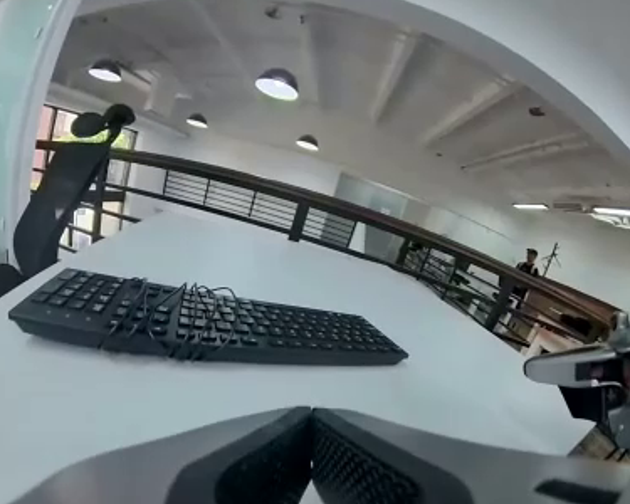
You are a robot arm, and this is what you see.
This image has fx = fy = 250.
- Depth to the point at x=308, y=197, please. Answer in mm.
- 1273 millimetres
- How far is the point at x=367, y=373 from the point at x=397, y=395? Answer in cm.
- 4.4 centimetres
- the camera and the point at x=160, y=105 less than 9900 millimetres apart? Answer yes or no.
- Yes
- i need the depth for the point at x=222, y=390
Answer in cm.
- 18.7 centimetres
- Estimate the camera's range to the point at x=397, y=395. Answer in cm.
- 24.7 centimetres
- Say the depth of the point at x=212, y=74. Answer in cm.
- 446.5 centimetres
